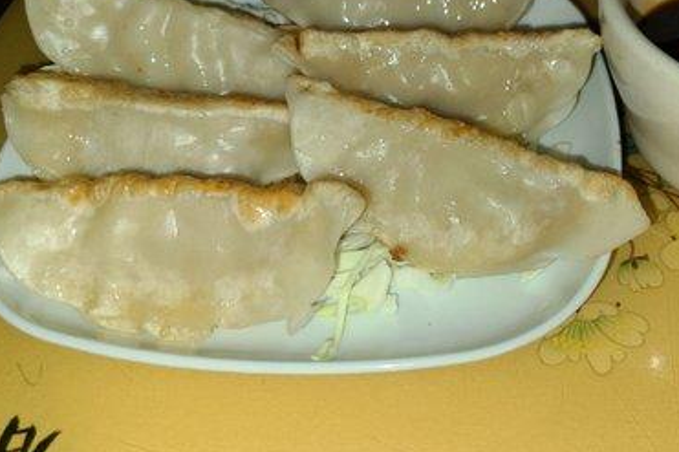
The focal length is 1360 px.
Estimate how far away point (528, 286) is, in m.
0.313
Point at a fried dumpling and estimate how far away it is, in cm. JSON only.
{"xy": [456, 187], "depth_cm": 32.0}
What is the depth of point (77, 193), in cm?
31.1
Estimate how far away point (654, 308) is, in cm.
32.3
